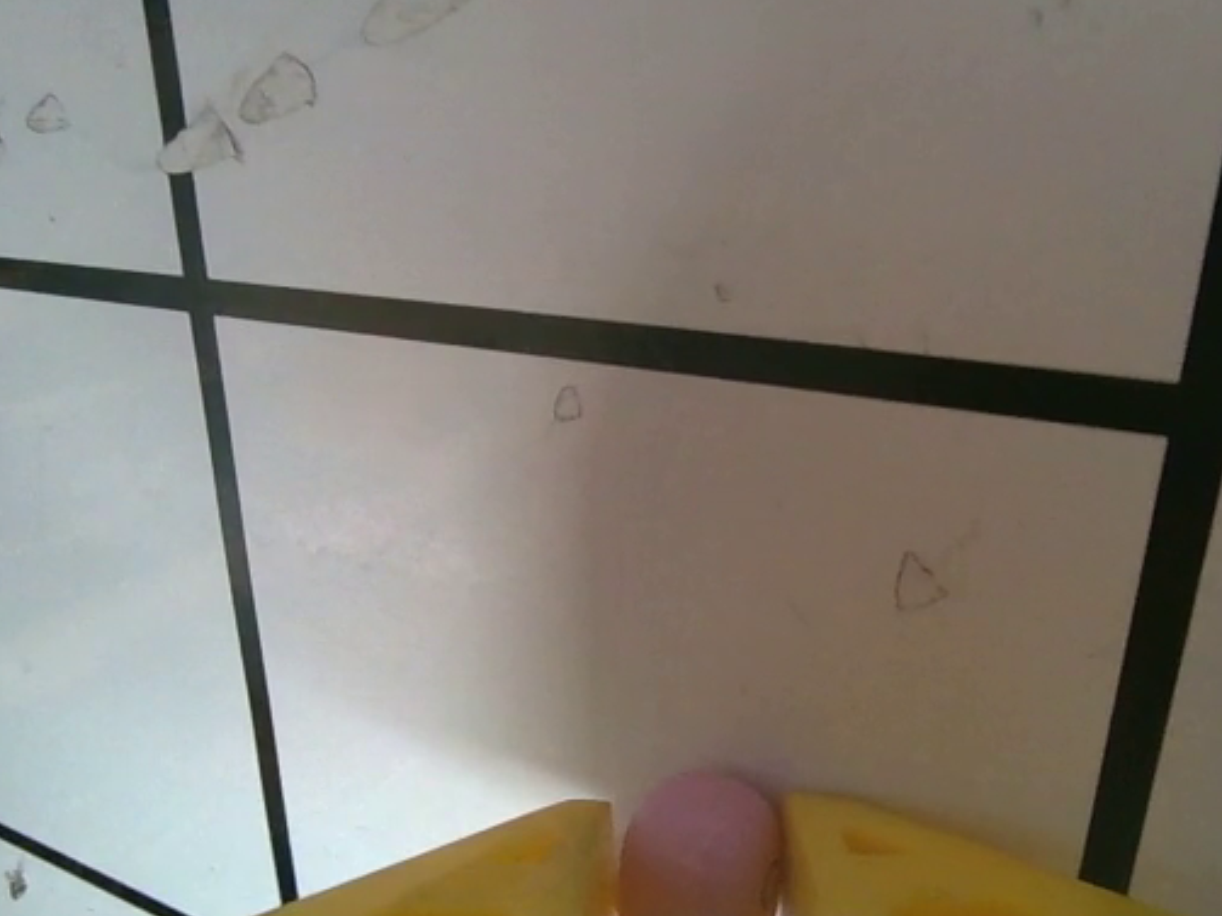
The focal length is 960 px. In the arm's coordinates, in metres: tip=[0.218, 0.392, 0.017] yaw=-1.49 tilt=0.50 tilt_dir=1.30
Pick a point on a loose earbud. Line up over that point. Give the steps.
Loose earbud: at (698, 883)
Going straight down, the gripper lands at: (698, 845)
Error right in the picture ≈ 0.003 m
Error up in the picture ≈ 0.002 m
Picture right, in the arm's axes = (cos(yaw), sin(yaw)) = (cos(-1.49), sin(-1.49)) = (0.081, -0.997)
Picture up, in the arm's axes = (-sin(yaw), cos(yaw)) = (0.997, 0.081)
Move = error right × picture right + error up × picture up = 0.003 × (0.081, -0.997) + 0.002 × (0.997, 0.081) = (0.002, -0.003) m
Goal = tip + move = (0.218, 0.392) + (0.002, -0.003) = (0.220, 0.389) m
Distance to move = √(0.002² + (-0.003)²) = 0.004 m
Lined up already (within 0.02 m)? 0.004 < 0.02, so yes
